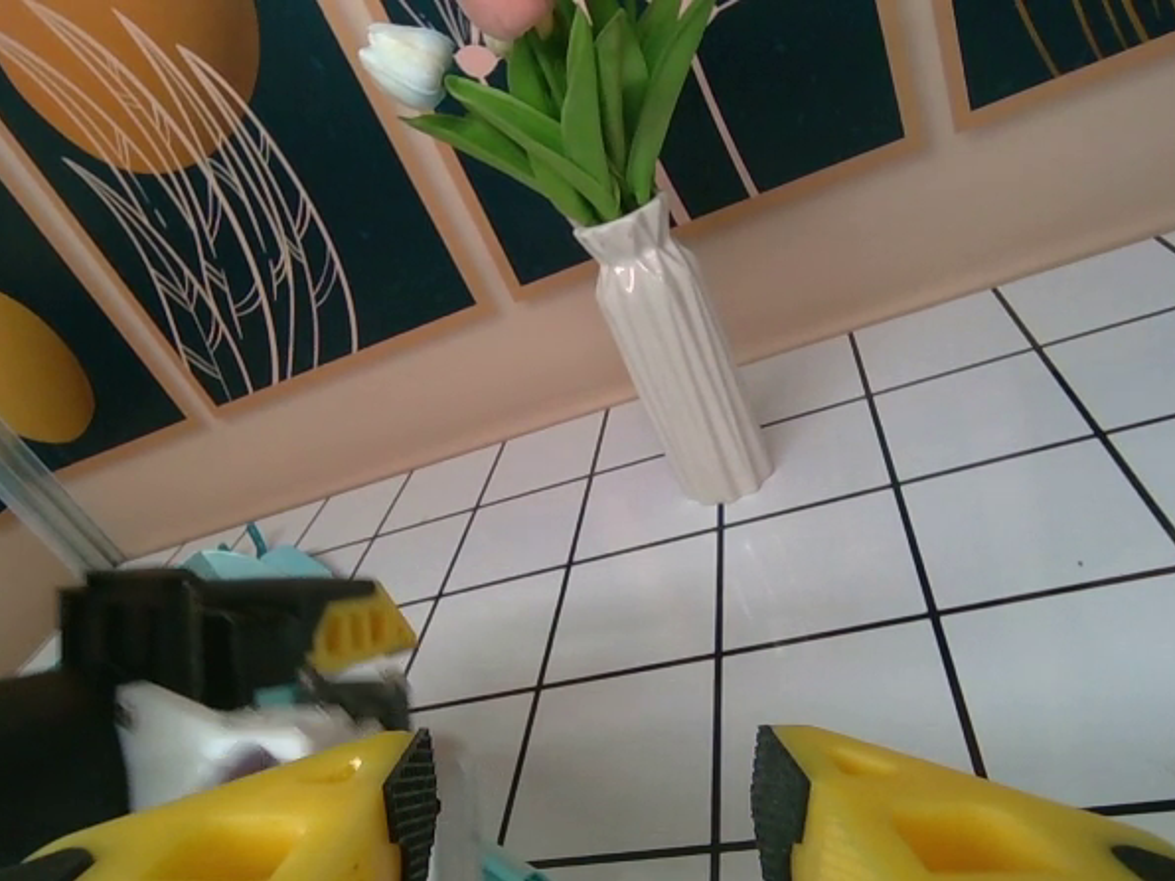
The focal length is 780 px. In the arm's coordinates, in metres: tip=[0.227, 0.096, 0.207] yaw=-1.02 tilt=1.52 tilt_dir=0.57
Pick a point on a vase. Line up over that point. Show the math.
Vase: at (686, 376)
Spot straight below the gripper: below the picture
Offset right in the picture ≈ 0.017 m
Offset up in the picture ≈ 0.338 m
Picture right, in the arm's axes = (cos(yaw), sin(yaw)) = (cos(-1.02), sin(-1.02)) = (0.523, -0.852)
Picture up, in the arm's axes = (-sin(yaw), cos(yaw)) = (0.852, 0.523)
Move = offset right × picture right + offset up × picture up = 0.017 × (0.523, -0.852) + 0.338 × (0.852, 0.523) = (0.297, 0.162) m
New position = tip + move = (0.227, 0.096) + (0.297, 0.162) = (0.524, 0.258) m
Length of the move = √(0.297² + 0.162²) = 0.338 m
Lined up to begin with (within 0.02 m)? 0.338 ≥ 0.02, so no
